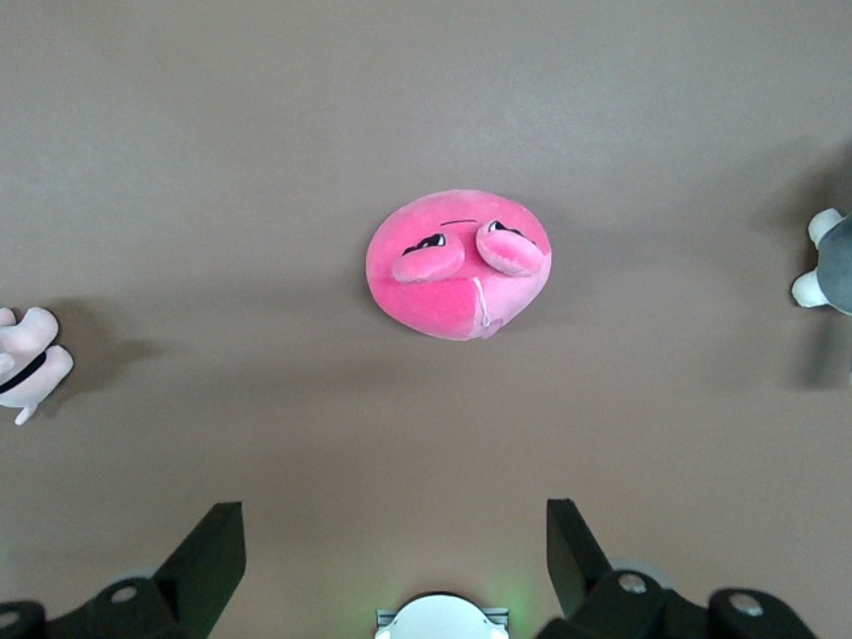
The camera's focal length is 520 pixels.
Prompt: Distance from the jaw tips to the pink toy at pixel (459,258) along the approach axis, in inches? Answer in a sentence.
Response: Measured along the approach axis, the fingertips are short of the pink toy at pixel (459,258) by 10.4 in.

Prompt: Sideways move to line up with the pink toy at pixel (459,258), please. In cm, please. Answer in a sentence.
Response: For the fingers to line up with the pink toy at pixel (459,258), the hand should shift 3.8 cm right.

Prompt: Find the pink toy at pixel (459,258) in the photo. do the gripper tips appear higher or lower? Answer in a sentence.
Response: In the photo, the gripper tips appear lower than the pink toy at pixel (459,258).

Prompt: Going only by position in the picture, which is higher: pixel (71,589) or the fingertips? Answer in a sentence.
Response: The fingertips are higher in the picture.

